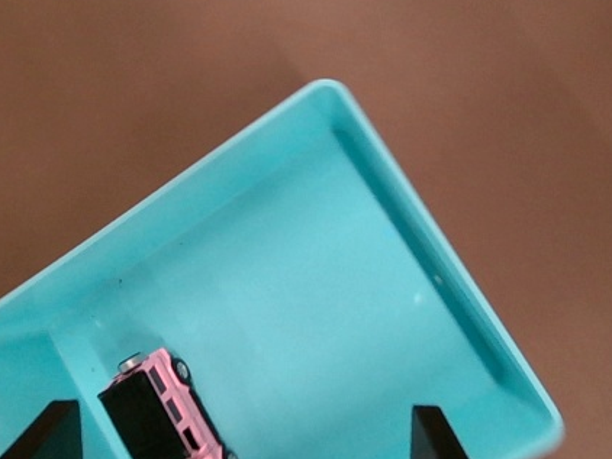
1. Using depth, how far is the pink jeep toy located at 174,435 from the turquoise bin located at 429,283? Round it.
0.21 metres.
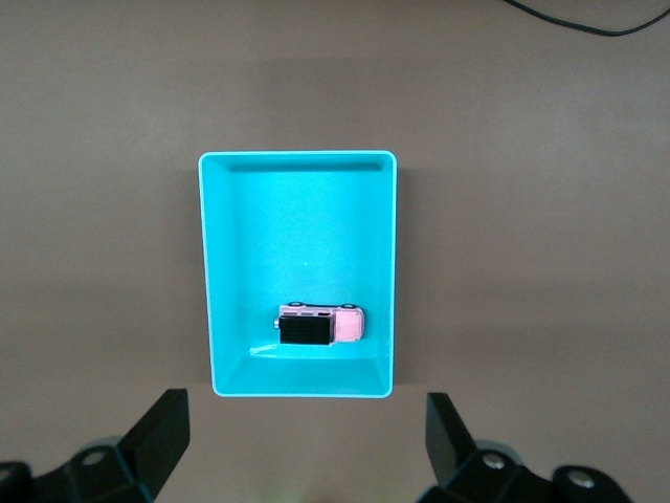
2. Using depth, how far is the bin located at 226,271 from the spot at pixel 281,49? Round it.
0.31 metres.
